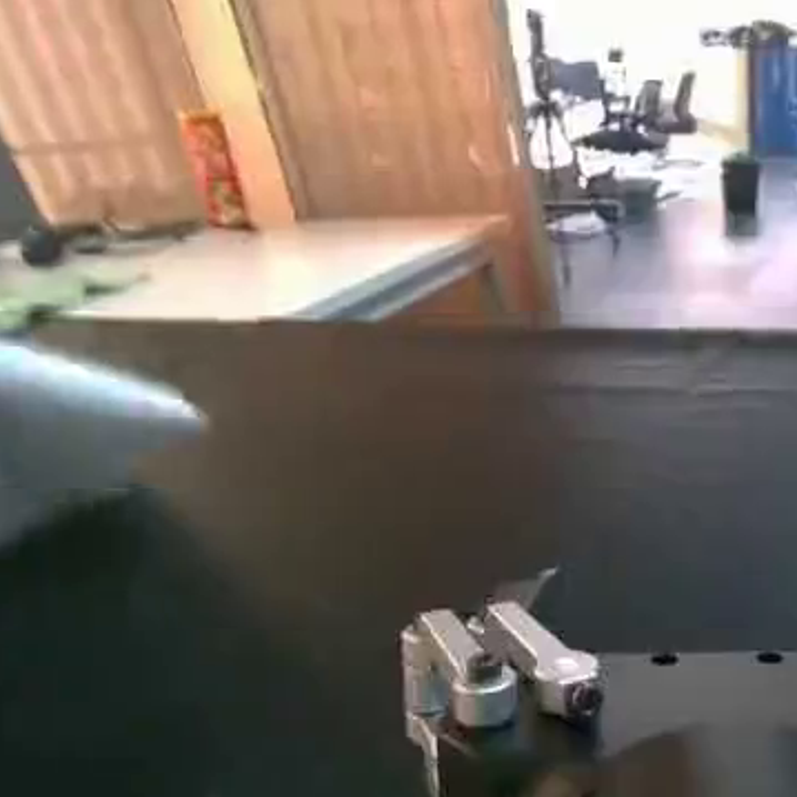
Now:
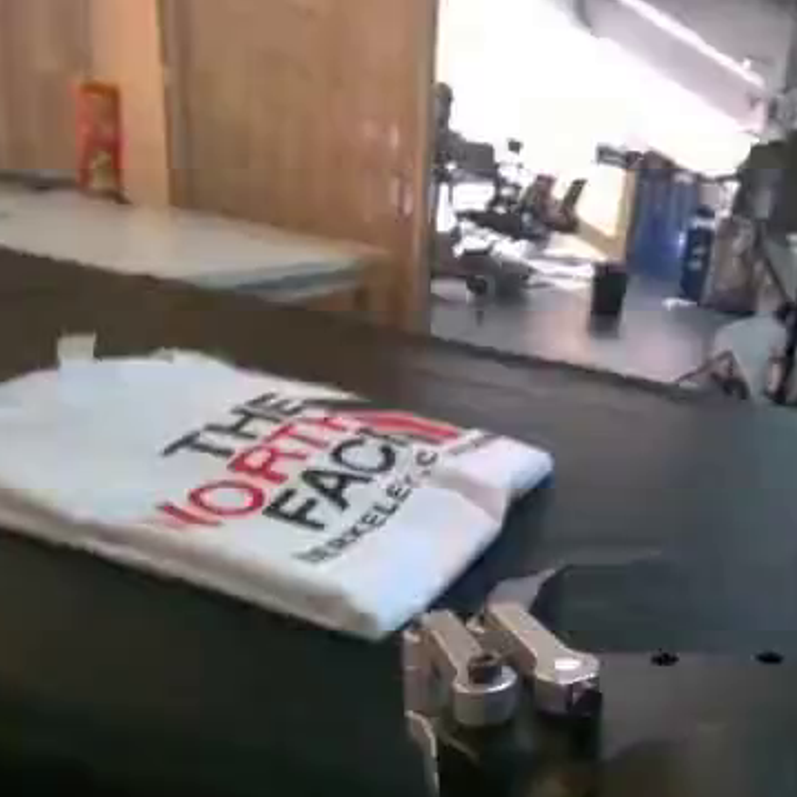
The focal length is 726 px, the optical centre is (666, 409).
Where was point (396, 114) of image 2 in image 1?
[482, 61]
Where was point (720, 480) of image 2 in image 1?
out of view
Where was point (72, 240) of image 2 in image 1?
[203, 291]
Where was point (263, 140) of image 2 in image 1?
[362, 128]
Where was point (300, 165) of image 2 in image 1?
[403, 144]
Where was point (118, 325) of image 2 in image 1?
[233, 399]
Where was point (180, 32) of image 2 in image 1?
[259, 36]
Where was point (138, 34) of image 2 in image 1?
[224, 51]
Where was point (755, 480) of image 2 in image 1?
out of view
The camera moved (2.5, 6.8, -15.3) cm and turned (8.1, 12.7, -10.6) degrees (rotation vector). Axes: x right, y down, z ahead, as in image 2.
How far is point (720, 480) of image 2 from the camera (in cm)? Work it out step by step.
In image 1: out of view, so can't triangulate
Depth: about 54.6 cm
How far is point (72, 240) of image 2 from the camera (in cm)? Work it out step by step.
In image 1: (203, 291)
Lens distortion: too large to triangulate
Depth: about 97.2 cm
